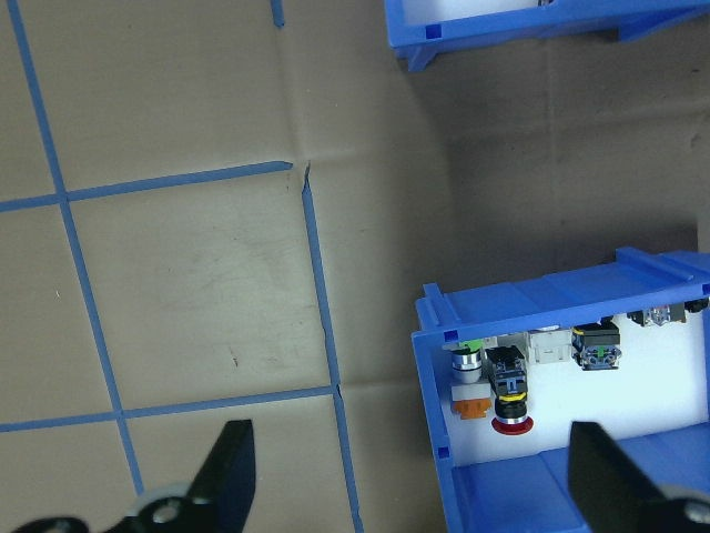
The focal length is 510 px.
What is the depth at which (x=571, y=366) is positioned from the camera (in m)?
0.499

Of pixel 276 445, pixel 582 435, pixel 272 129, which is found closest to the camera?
pixel 582 435

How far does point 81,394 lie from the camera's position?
21.41 inches

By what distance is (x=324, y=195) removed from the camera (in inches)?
19.15

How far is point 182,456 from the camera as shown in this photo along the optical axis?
557mm

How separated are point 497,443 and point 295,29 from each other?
440mm

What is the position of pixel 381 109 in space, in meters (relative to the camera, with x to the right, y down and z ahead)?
(0.019, -0.143, 0.467)

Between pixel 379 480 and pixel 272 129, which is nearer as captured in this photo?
pixel 272 129

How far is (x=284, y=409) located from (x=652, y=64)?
0.477m

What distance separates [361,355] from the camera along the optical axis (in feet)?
1.716

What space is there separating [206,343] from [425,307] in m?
0.230

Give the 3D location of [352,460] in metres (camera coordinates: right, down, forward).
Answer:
(-0.008, 0.207, 0.551)

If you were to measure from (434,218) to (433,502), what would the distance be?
12.30 inches

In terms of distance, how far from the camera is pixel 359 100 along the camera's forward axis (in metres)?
0.465

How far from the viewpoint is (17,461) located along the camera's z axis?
56.5 centimetres

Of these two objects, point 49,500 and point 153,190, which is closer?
point 153,190

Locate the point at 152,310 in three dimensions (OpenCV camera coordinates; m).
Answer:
(-0.209, 0.044, 0.519)

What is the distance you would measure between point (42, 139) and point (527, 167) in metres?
0.455

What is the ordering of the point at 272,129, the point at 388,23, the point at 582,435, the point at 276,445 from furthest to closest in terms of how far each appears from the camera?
the point at 276,445, the point at 272,129, the point at 388,23, the point at 582,435

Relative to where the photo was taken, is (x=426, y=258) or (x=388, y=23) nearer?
(x=388, y=23)

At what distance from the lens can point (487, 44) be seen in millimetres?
446

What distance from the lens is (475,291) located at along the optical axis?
19.10 inches

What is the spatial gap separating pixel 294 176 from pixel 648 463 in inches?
16.77
